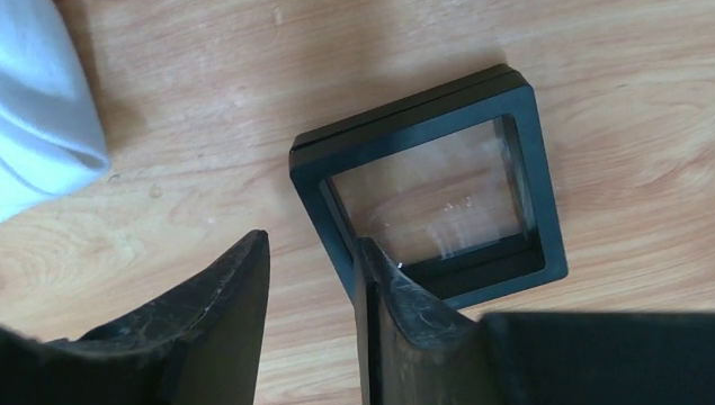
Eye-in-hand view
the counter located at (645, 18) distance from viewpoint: 5.4 inches.
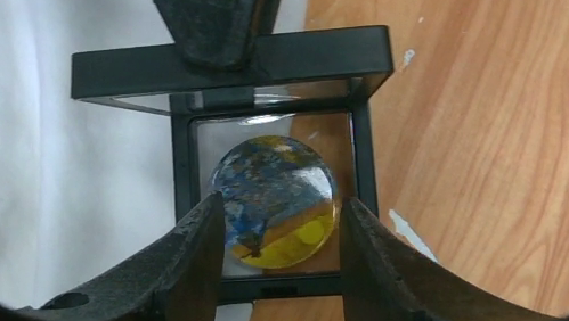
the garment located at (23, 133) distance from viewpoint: 7.5 inches.
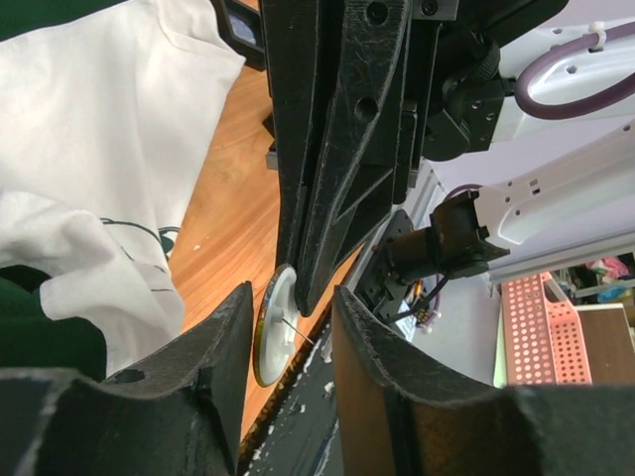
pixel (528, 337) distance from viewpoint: 31.1 inches.
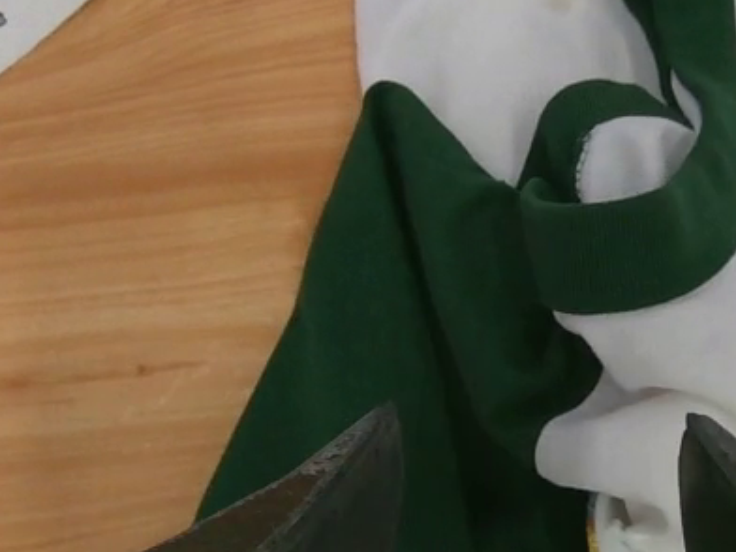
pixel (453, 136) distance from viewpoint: 9.9 inches.
